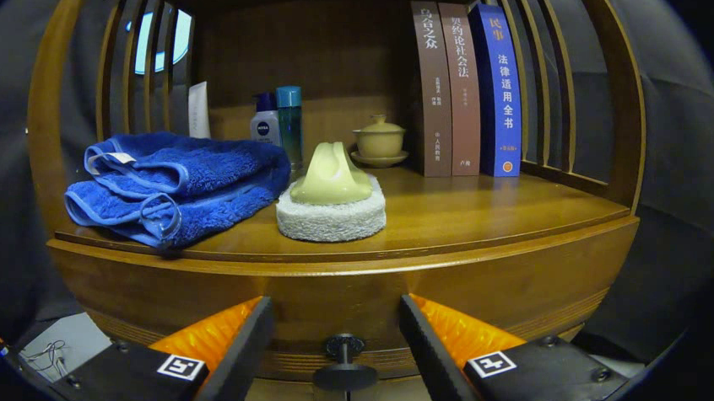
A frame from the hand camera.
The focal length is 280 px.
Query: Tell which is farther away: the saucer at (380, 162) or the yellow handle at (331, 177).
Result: The saucer.
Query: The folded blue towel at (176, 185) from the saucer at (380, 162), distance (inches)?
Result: About 10.8 in.
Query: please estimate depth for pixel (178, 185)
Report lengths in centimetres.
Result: About 15.0 cm.
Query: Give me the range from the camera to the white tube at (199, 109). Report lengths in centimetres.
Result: About 34.7 cm.
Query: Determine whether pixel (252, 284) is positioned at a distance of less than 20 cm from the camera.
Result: Yep.
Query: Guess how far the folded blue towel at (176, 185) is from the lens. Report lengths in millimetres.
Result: About 157 mm.
